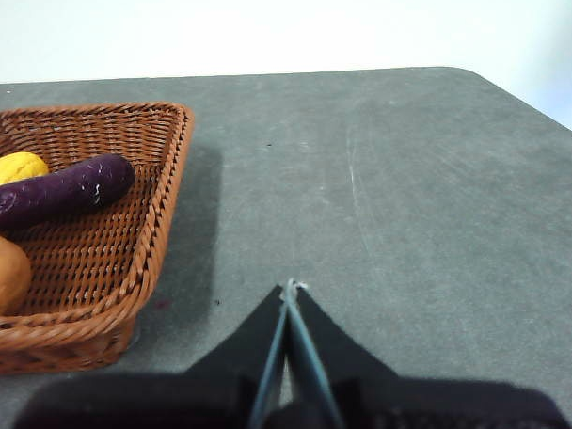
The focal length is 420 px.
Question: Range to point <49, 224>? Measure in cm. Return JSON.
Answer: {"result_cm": 34.0}

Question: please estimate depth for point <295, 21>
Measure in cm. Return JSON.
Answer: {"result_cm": 65.1}

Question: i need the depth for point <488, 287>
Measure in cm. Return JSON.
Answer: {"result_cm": 29.4}

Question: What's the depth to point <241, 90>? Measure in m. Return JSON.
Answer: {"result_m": 0.664}

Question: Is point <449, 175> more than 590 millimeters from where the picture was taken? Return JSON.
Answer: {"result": false}

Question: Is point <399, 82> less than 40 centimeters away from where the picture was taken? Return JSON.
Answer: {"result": false}

